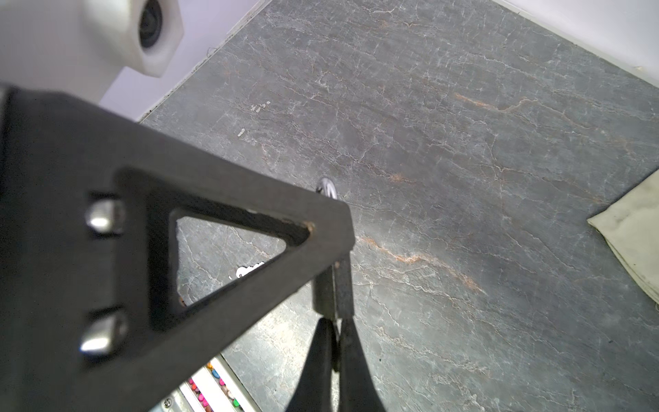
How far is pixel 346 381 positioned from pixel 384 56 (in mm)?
460

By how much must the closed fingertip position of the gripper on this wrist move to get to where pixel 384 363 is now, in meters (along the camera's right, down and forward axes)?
(0.067, 0.147, 0.201)

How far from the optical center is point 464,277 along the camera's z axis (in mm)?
311

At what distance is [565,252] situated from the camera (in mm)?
307

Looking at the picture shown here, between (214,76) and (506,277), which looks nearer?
(506,277)

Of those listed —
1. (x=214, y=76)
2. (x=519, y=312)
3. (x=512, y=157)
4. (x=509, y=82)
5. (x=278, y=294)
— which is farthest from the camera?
(x=214, y=76)

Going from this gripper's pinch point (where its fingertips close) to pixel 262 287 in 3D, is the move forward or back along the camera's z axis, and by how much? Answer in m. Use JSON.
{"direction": "back", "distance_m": 0.032}

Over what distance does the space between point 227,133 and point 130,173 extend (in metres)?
0.39

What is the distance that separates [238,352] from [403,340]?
0.22 metres

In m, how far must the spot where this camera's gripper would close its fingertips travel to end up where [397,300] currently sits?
0.25

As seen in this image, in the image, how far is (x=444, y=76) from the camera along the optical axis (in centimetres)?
39.2

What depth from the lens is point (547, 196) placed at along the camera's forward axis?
1.074 feet

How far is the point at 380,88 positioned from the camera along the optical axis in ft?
1.31

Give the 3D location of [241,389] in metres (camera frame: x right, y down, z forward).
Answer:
(-0.122, 0.237, 0.306)

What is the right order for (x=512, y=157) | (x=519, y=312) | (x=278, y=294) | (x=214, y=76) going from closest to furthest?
(x=278, y=294)
(x=519, y=312)
(x=512, y=157)
(x=214, y=76)

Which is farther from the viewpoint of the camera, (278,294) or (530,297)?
(530,297)

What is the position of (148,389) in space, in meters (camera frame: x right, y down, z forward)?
(-0.035, 0.034, 0.044)

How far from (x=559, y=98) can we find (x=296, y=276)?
0.50 m

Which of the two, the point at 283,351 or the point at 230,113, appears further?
the point at 230,113

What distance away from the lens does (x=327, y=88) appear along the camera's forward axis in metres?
0.41

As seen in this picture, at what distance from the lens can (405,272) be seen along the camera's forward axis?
32.0 centimetres

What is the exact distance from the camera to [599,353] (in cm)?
27.7

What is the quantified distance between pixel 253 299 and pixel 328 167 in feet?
1.04

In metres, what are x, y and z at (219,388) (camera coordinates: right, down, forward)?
(-0.152, 0.238, 0.309)

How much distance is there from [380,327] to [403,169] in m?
0.21

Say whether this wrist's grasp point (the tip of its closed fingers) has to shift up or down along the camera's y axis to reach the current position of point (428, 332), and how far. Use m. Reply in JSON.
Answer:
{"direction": "down", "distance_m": 0.113}

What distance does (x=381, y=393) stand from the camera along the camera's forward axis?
0.29 meters
